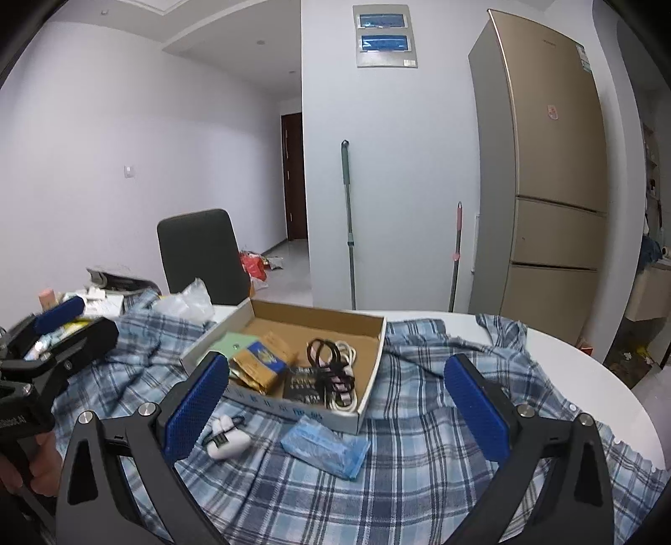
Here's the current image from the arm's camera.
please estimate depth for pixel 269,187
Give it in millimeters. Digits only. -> 3540
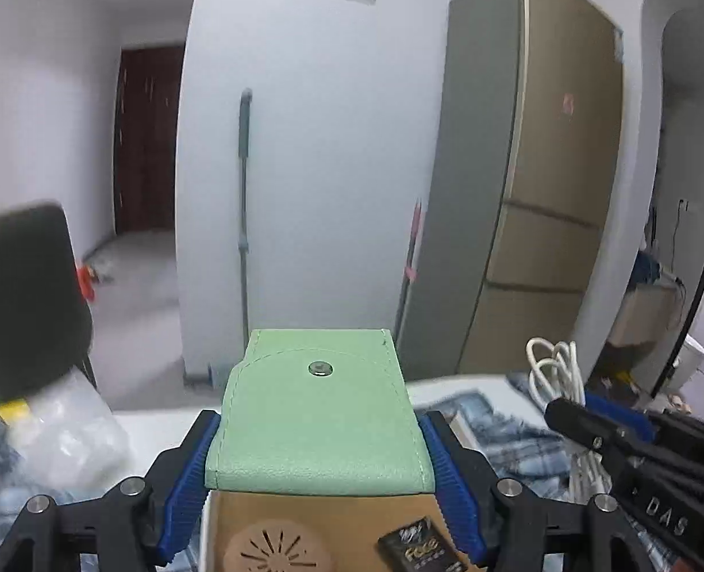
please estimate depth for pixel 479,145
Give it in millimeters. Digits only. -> 1018
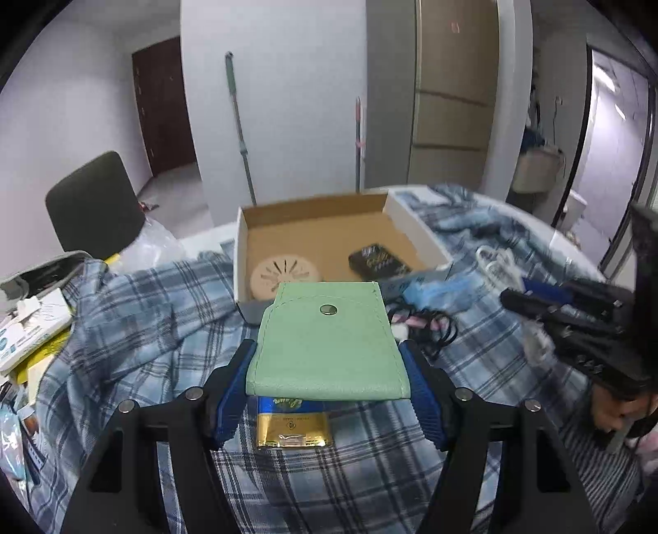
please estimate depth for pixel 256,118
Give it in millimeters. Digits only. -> 1058
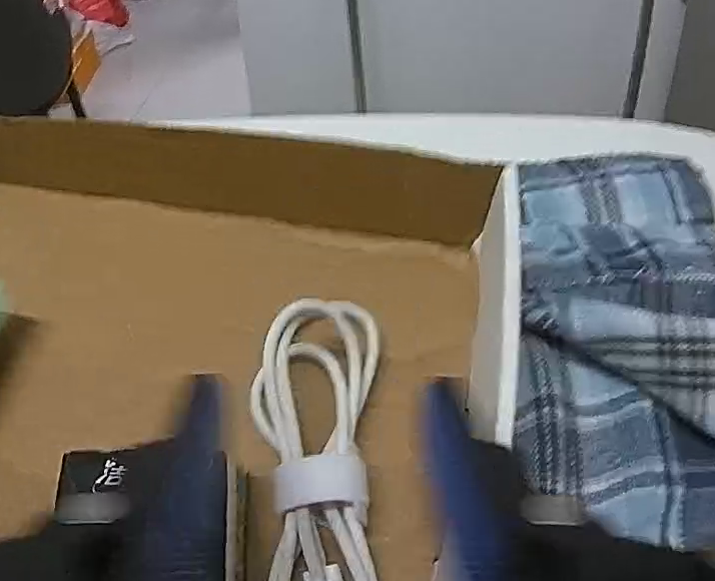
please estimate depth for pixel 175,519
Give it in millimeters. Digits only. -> 81
